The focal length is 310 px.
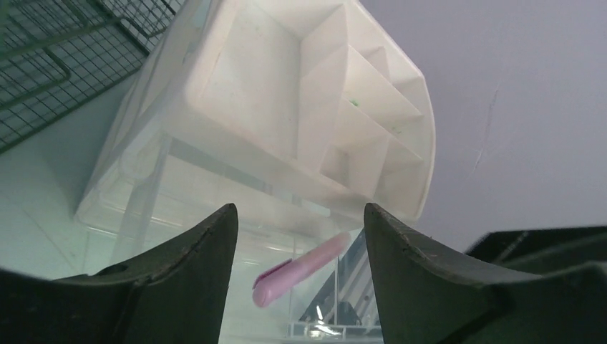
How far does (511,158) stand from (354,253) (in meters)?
0.312

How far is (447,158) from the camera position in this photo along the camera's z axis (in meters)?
0.552

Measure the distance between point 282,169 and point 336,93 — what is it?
7.5 centimetres

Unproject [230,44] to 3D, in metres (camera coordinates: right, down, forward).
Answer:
(-0.054, -0.092, 0.219)

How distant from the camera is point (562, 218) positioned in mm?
496

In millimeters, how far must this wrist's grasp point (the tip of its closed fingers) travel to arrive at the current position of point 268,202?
139

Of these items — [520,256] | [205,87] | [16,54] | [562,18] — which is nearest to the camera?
[205,87]

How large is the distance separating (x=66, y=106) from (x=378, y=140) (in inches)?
12.51

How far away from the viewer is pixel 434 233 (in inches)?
24.41

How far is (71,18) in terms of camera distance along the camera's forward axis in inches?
13.87

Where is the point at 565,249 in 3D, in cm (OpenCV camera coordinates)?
(13.4, 3.9, 15.7)

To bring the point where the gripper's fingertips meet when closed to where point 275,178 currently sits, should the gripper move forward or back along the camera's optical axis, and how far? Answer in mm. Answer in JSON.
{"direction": "forward", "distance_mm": 56}

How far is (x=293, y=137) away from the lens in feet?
0.762

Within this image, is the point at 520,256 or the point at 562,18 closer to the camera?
the point at 520,256

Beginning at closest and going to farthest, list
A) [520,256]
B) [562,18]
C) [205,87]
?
[205,87] < [520,256] < [562,18]

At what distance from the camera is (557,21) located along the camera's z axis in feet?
1.357

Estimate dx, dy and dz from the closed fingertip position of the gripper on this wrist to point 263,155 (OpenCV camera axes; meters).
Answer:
(-0.024, -0.028, 0.035)

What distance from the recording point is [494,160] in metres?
0.515

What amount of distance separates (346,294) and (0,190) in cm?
46.2

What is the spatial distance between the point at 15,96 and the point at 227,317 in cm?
31.1

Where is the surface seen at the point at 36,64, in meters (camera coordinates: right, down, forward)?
(-0.274, -0.110, 0.310)

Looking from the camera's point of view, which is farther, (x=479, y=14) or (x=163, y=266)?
(x=479, y=14)

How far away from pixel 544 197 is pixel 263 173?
1.696ft

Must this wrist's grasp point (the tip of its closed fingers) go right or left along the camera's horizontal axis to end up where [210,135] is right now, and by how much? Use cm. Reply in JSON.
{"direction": "left", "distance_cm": 5.0}

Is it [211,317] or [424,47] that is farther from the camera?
[424,47]

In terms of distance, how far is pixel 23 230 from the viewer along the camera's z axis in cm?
26.1

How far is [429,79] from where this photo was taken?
0.515m
